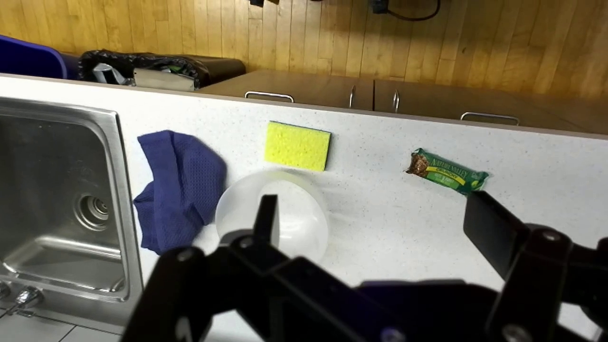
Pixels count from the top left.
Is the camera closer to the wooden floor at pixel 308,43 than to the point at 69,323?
no
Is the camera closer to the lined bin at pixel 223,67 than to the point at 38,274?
no
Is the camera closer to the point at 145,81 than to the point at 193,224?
no
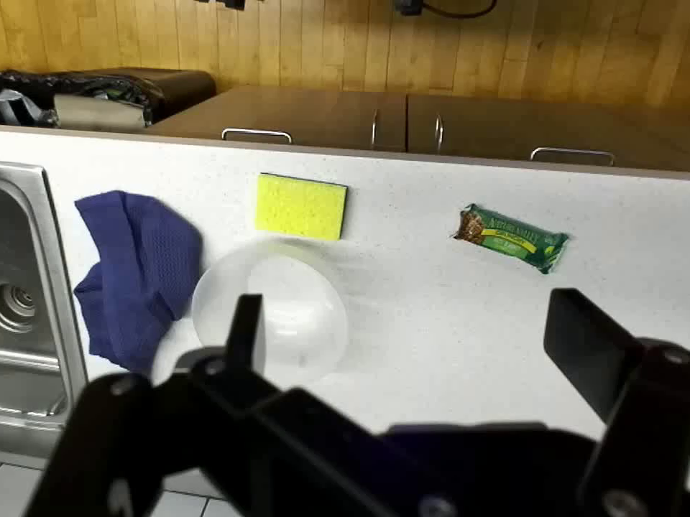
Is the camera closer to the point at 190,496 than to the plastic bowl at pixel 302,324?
no
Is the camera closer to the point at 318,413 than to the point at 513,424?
yes
